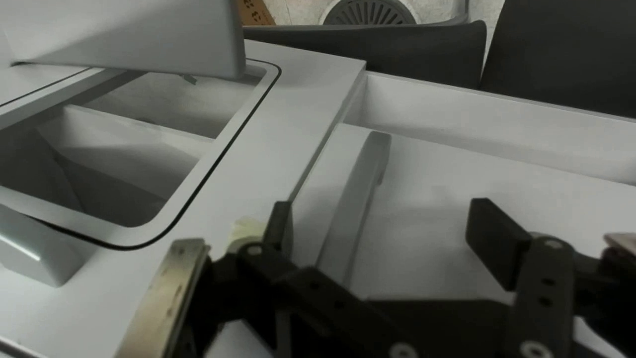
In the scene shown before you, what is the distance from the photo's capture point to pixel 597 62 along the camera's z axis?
321 mm

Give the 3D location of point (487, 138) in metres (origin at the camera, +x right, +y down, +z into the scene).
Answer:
(0.152, -0.037, 0.326)

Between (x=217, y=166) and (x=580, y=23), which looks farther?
(x=580, y=23)

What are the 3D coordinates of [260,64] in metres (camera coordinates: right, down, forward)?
(-0.048, -0.097, 0.309)

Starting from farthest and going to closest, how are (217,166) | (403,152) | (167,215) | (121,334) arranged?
(403,152) > (217,166) > (167,215) > (121,334)

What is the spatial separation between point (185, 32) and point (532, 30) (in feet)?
1.028

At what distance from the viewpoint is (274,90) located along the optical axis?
0.278 meters

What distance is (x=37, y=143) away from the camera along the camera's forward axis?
0.973ft

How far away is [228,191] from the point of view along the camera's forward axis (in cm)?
19.3

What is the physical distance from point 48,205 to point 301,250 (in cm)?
12.2

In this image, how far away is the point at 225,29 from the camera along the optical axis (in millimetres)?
196

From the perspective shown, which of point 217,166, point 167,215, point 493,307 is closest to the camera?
point 493,307

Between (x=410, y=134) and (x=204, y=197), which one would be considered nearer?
(x=204, y=197)

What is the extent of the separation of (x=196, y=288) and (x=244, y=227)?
72 millimetres

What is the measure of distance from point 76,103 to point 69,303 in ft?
0.642

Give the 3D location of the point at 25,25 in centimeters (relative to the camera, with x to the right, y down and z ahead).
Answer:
(-20.0, -10.5, 25.0)

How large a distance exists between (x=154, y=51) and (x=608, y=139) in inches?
13.52

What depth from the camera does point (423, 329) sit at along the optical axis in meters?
0.086

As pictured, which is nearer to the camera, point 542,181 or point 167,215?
point 167,215

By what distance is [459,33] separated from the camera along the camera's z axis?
0.365 meters

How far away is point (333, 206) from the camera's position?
0.196 metres

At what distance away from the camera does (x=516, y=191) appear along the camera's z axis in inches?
8.55

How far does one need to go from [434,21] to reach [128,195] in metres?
0.703
